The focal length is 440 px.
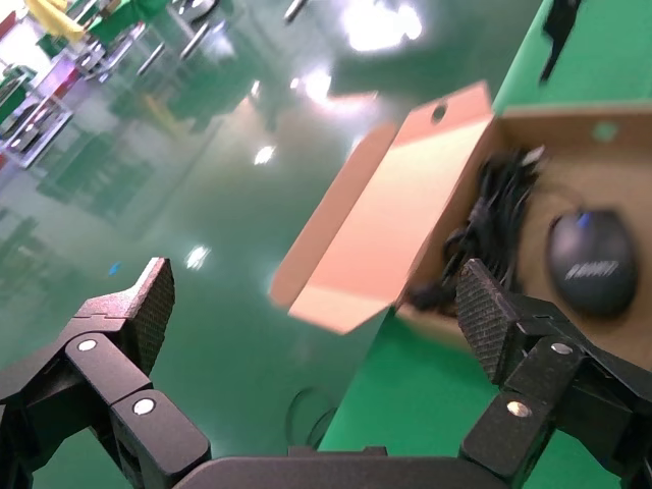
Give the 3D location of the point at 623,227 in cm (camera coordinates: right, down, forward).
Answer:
(23.0, -1.3, 36.2)

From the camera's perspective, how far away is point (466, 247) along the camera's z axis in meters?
0.427

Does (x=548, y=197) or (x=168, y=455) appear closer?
(x=168, y=455)

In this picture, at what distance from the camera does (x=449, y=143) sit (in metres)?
0.523

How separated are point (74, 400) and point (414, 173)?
48.7 cm

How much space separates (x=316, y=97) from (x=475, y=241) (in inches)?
95.19

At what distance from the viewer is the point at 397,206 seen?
527mm

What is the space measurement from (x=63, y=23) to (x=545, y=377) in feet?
19.922

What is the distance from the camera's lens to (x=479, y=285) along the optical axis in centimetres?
14.5

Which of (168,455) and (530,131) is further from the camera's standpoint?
(530,131)

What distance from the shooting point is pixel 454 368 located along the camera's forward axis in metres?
0.398

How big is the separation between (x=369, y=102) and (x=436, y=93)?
37.2cm

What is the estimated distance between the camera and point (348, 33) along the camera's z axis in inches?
114.14

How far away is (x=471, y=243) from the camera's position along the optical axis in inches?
16.88

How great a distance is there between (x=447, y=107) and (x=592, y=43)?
0.536 feet

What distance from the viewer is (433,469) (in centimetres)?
7.2

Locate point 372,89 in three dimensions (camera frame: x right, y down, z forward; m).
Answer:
(0.245, -0.839, 2.429)

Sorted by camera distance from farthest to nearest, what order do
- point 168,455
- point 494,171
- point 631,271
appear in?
1. point 494,171
2. point 631,271
3. point 168,455

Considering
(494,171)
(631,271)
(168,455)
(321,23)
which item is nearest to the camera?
(168,455)

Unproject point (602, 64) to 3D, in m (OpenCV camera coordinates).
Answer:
(0.294, -0.192, 0.499)

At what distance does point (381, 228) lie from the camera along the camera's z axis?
20.66 inches

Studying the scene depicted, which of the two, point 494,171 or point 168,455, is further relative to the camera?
point 494,171

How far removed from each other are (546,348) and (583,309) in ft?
0.963
